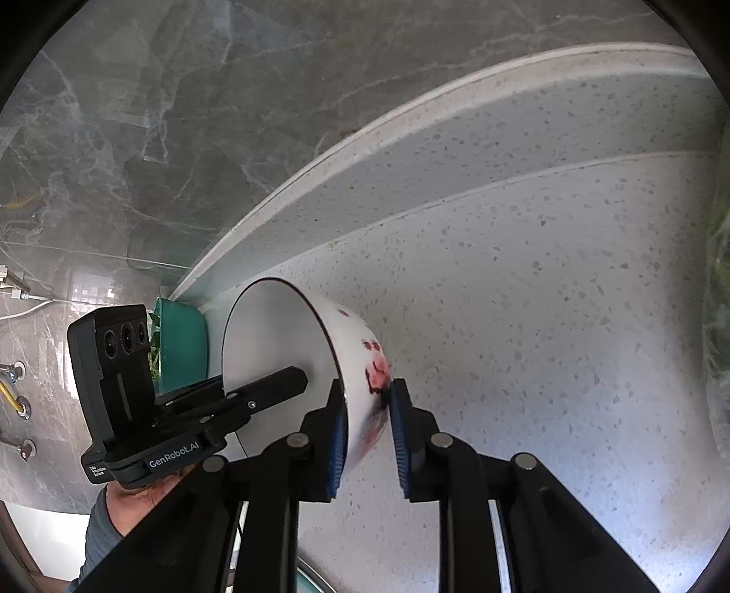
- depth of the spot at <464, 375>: 13 cm
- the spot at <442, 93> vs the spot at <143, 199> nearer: the spot at <442, 93>
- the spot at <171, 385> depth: 32 cm
